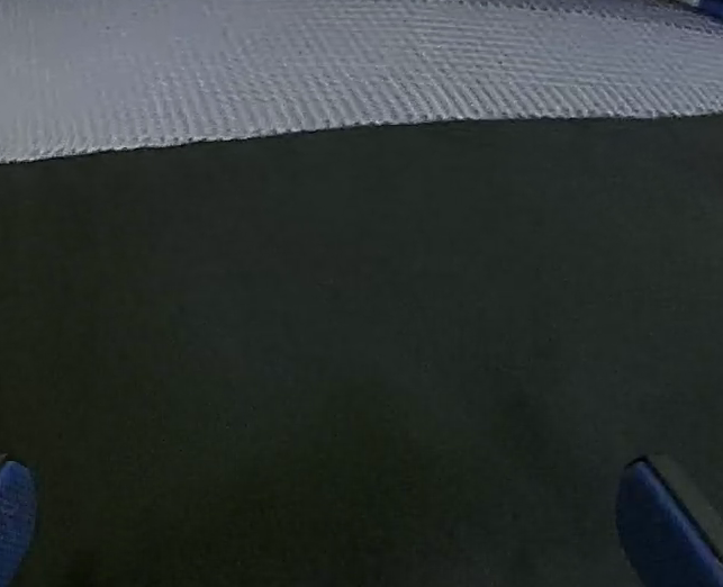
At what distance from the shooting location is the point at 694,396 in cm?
20.1

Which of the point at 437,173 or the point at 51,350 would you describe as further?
the point at 437,173

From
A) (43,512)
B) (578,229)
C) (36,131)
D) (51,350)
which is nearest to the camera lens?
(43,512)

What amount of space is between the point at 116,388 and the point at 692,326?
0.19 meters

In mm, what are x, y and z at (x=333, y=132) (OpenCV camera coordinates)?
(-10, -61, 261)

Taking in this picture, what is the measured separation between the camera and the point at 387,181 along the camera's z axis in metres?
0.25

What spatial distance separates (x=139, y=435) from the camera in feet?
0.64

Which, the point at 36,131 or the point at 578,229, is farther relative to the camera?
the point at 36,131

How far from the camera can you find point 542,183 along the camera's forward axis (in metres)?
0.25

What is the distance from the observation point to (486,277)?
0.23 meters

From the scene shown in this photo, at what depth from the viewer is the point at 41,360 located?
0.677 ft

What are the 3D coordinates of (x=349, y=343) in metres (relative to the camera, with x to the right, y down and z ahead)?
(-0.004, 0.015, 0.212)

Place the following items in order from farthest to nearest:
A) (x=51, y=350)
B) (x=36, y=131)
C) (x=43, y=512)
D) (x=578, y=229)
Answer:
(x=36, y=131), (x=578, y=229), (x=51, y=350), (x=43, y=512)

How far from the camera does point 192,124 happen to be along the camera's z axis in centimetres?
26.6

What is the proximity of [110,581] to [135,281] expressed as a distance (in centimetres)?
9.9

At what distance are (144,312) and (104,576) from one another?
8.6 centimetres

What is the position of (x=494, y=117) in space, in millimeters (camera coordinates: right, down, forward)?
(53, -69, 267)

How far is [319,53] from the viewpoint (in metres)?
0.29

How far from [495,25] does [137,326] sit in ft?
0.68

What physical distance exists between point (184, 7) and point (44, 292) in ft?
0.55

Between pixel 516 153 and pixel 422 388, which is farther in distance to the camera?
pixel 516 153

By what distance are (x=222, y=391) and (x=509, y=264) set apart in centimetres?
10.1

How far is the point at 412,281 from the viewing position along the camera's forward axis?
0.22 metres
